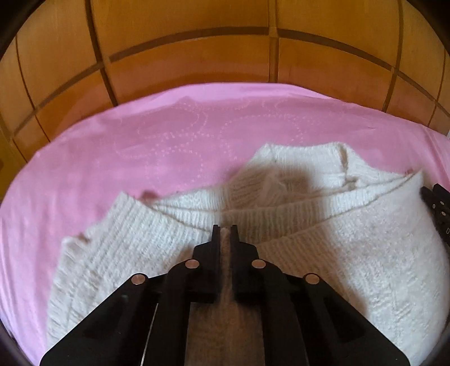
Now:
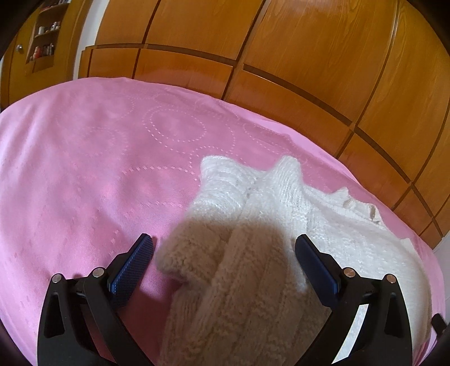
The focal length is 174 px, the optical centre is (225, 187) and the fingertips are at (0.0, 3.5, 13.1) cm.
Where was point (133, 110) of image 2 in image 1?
[34, 204]
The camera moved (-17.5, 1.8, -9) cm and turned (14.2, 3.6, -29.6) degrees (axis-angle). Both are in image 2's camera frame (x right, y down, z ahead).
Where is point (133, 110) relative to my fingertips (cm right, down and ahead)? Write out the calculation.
Match in image 1: (34, 204)
Lens distortion: too large to triangulate
Depth by eye ≈ 24.1 cm
Right of the camera ≈ -15.3 cm
Down from the camera ≈ -12.7 cm
Offset = (right, down, depth) - fingertips = (-15.3, -12.7, 24.1) - (0.0, 3.5, 13.1) = (-15.3, -16.2, 11.0) cm
Would closing now pinch that exact spot? no
